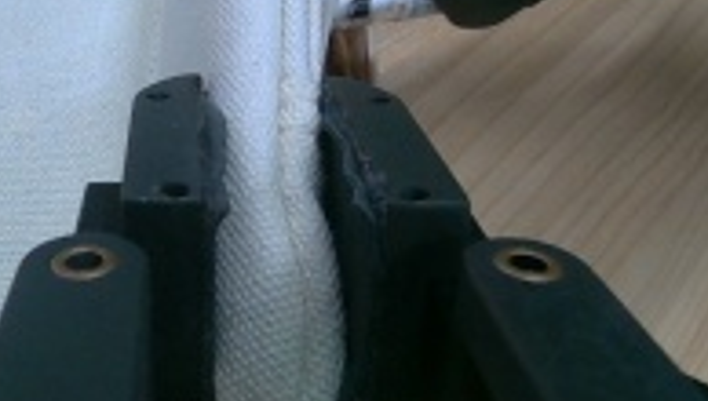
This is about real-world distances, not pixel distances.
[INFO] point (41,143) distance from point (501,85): 0.148m
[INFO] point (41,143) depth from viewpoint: 0.181m
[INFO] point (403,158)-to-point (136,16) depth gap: 0.107m
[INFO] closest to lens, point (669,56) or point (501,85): point (501,85)
